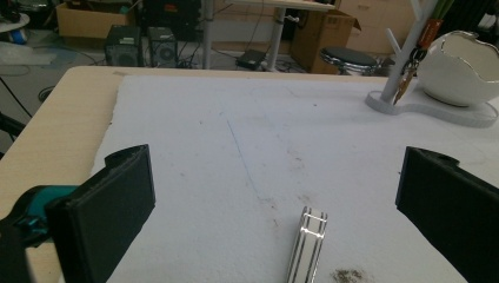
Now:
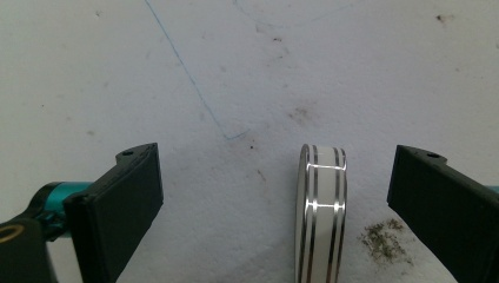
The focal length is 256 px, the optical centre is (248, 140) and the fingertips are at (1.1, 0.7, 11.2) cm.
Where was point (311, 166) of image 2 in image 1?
[306, 215]
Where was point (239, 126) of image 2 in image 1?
[267, 195]
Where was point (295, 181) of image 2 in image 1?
[296, 230]
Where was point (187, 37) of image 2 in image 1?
[247, 145]
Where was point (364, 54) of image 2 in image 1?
[350, 179]
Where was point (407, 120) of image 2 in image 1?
[372, 219]
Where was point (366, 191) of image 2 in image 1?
[340, 250]
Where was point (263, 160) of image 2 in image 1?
[278, 215]
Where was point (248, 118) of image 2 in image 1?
[274, 192]
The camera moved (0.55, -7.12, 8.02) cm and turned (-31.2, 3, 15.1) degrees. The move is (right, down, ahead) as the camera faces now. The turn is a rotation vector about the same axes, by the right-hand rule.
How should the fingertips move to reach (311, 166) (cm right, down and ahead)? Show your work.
Same point in image 1: (306, 215)
Lens distortion: small
Corrected for the turn = (306, 215) rotated by (31.2, -3, -15.1) degrees = (291, 57)
Shift in y = 57 - 166 = -109 px
Pixels from centre = 57 - 140 = -83 px
Depth = (focal length * move down - pixels from centre * move ahead) / shift = (256 * (-7.12) - (-83) * 8.02) / (-109) = (-1822.72 - (-665.66)) / (-109) = -1157.06 / (-109) = 10.6 cm
Right of the camera = (x - centre x) * depth / focal length = (311 - 248) * 10.6 / 256 = 2.6 cm
Down from the camera = (y - centre y) * depth / focal length = (166 - 140) * 10.6 / 256 = 1.1 cm
Offset = (right, down, depth) - fingertips = (2.6, 1.1, 10.6) - (1.1, 0.7, 11.2) = (1.5, 0.4, -0.6) cm
Between the fingers? yes
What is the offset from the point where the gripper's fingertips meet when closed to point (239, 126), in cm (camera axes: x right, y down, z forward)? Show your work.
Same point in image 1: (267, 195)
Lens distortion: small
Corrected for the turn = (267, 195) rotated by (31.2, -3, -15.1) degrees = (249, 48)
Shift in y = 48 - 126 = -78 px
Pixels from centre = 48 - 140 = -92 px
Depth = (focal length * move down - pixels from centre * move ahead) / shift = (256 * (-7.12) - (-92) * 8.02) / (-78) = (-1822.72 - (-737.84)) / (-78) = -1084.88 / (-78) = 13.9 cm
Right of the camera = (x - centre x) * depth / focal length = (239 - 248) * 13.9 / 256 = -0.5 cm
Down from the camera = (y - centre y) * depth / focal length = (126 - 140) * 13.9 / 256 = -0.8 cm
Offset = (right, down, depth) - fingertips = (-0.5, -0.8, 13.9) - (1.1, 0.7, 11.2) = (-1.6, -1.5, 2.7) cm
Between the fingers? no
